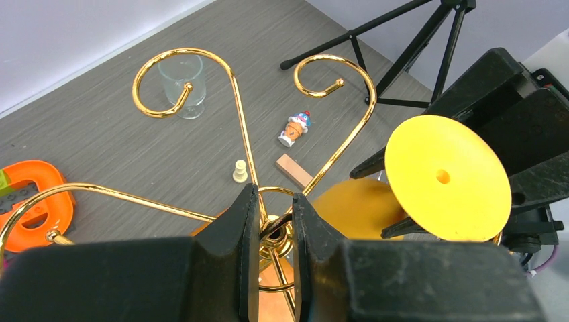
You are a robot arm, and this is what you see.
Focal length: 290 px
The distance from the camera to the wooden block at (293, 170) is 20.4 inches.
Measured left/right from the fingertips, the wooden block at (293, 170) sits 0.8 inches to the right.
